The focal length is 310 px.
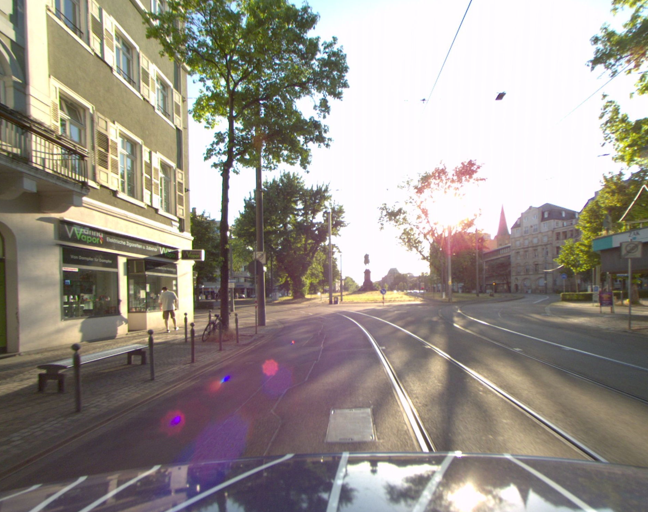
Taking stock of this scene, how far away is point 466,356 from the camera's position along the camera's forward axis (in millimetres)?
7810

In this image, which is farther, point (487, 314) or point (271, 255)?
point (271, 255)

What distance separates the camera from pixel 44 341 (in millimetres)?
8959

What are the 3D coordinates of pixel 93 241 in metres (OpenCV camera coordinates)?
(-7.30, -0.40, 10.81)

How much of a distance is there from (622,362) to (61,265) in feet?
50.5

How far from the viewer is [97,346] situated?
34.6 ft

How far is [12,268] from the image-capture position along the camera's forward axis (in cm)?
846

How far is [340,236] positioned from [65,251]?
162 feet

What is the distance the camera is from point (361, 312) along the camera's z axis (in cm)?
2603

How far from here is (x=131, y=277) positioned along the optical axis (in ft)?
45.0

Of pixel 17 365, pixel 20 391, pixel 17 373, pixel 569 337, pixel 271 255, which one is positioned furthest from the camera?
pixel 271 255

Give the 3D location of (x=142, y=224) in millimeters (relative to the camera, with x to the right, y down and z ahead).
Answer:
(-7145, -1179, 13400)

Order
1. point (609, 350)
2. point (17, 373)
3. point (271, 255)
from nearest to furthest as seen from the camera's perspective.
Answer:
point (17, 373)
point (609, 350)
point (271, 255)

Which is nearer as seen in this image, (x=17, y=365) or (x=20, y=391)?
(x=20, y=391)

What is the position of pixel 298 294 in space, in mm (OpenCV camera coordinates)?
(-3966, 6414, 51548)

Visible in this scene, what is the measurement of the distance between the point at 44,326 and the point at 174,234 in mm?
7183

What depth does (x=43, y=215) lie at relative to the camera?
362 inches

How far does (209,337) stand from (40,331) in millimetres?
4220

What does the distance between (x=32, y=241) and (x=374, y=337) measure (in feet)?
34.5

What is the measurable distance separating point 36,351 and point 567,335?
17.6 m

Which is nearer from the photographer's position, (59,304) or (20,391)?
(20,391)

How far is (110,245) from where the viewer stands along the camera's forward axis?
11.5m

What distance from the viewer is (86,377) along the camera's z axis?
6555 millimetres
